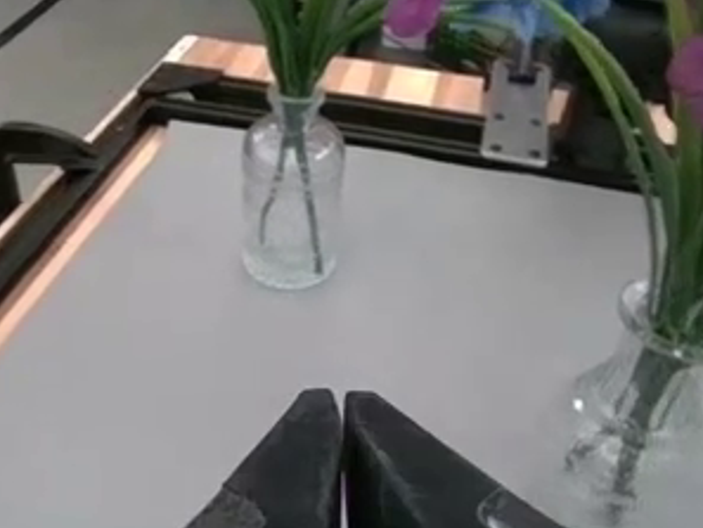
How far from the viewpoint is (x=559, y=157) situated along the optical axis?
2.072 ft

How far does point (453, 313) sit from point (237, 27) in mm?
2858

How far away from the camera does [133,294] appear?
19.12 inches

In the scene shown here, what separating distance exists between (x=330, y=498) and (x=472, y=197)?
0.542 m

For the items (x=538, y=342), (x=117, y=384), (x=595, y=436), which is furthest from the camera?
(x=538, y=342)

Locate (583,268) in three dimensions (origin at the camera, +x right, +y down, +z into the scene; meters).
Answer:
(0.157, 0.004, 0.545)

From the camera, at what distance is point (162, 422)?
1.341 ft

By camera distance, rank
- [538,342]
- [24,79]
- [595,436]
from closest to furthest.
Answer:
[595,436] → [538,342] → [24,79]

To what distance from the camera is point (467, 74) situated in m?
0.814

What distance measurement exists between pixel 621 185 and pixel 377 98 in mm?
219

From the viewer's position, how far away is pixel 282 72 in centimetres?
45.2

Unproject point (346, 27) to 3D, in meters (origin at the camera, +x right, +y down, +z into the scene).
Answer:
(-0.004, -0.131, 0.433)

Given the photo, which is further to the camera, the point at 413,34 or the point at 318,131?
the point at 318,131

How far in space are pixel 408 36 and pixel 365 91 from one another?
55.6 cm

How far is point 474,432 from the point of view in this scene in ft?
1.397

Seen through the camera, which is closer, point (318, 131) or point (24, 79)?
point (318, 131)

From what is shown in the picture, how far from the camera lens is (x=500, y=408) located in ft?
1.443

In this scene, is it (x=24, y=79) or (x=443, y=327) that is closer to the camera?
(x=443, y=327)

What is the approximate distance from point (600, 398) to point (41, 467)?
0.274 meters

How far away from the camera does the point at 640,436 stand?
1.096ft

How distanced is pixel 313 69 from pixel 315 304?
145 mm

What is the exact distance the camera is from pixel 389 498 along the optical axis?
0.249ft

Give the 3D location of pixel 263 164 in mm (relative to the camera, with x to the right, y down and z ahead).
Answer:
(-56, -62, 481)
